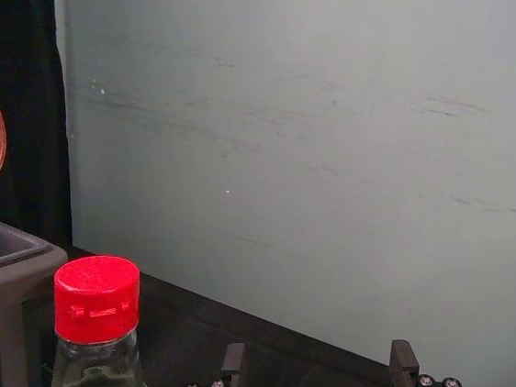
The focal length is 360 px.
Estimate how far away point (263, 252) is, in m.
0.74
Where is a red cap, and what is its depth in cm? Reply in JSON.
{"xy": [96, 288], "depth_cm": 12.7}
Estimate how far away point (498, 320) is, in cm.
62.0
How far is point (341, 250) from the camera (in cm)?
68.2
